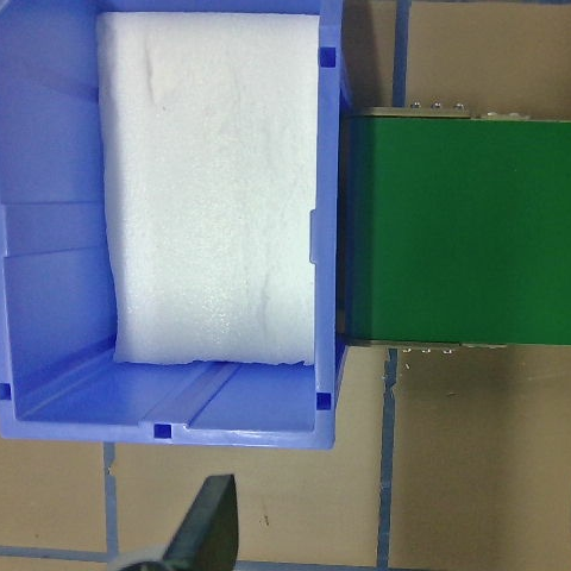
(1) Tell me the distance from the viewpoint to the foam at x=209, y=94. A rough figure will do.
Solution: 395 mm
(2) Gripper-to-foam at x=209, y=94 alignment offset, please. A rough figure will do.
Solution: left 119 mm / up 170 mm
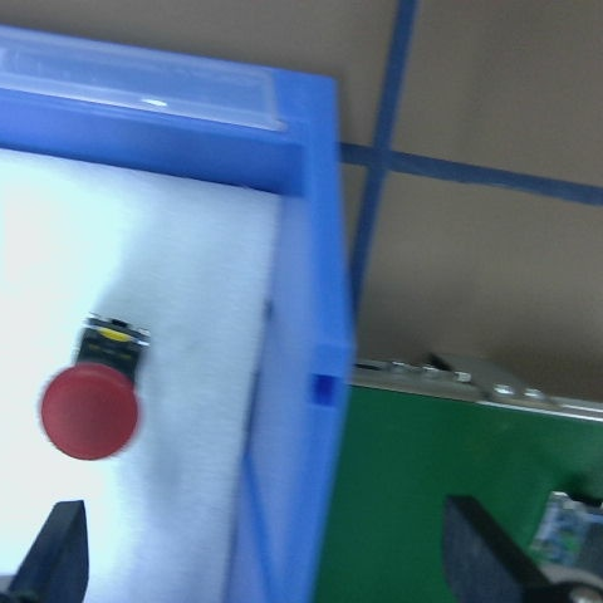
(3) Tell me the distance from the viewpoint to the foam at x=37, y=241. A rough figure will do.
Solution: 262 mm
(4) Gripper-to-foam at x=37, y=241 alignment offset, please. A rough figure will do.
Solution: left 92 mm / up 74 mm
